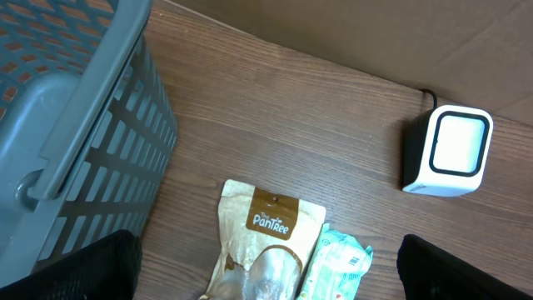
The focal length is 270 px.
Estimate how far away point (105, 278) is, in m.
0.079
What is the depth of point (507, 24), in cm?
30.7
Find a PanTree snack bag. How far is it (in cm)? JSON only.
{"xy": [271, 222], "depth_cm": 36.8}
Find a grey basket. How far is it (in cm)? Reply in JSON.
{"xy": [89, 129], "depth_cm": 15.0}
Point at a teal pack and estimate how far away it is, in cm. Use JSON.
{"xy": [341, 261], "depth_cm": 37.3}
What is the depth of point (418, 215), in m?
0.414
